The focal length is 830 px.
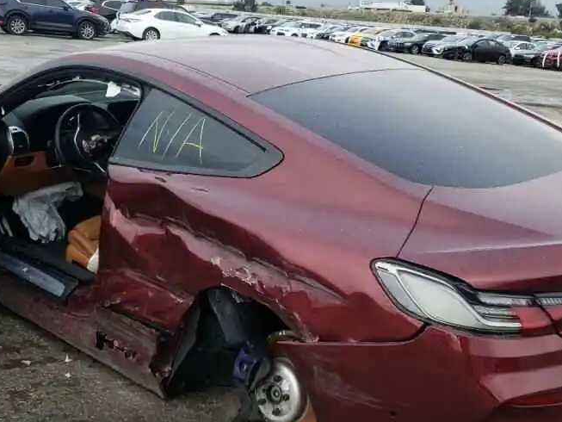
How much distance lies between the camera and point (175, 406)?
11.5 feet

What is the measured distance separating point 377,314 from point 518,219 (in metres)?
0.53

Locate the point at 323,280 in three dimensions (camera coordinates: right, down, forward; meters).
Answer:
(0.13, 0.22, 2.63)

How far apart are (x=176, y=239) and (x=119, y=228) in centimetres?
36

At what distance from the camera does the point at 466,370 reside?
236 centimetres

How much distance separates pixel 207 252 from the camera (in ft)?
9.93

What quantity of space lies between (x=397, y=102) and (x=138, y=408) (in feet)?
5.45

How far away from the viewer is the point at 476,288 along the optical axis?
238 centimetres

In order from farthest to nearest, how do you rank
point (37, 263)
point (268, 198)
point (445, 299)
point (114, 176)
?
point (37, 263) → point (114, 176) → point (268, 198) → point (445, 299)

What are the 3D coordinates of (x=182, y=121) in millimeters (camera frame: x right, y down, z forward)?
(-385, -347, 3278)

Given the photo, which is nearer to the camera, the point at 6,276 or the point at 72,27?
the point at 6,276

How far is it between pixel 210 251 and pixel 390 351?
84cm

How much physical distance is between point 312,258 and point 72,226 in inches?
88.1

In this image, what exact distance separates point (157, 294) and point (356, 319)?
1023mm

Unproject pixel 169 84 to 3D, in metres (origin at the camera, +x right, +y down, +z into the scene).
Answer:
(-0.45, -0.51, 3.38)

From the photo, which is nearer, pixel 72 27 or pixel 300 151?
pixel 300 151

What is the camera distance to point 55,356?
3.94m

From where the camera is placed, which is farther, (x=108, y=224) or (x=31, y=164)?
(x=31, y=164)

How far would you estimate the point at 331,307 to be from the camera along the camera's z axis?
8.57 ft

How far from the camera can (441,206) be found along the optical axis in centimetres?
264

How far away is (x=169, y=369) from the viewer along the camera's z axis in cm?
338

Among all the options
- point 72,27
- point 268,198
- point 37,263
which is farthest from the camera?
point 72,27

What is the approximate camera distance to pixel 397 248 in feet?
8.34
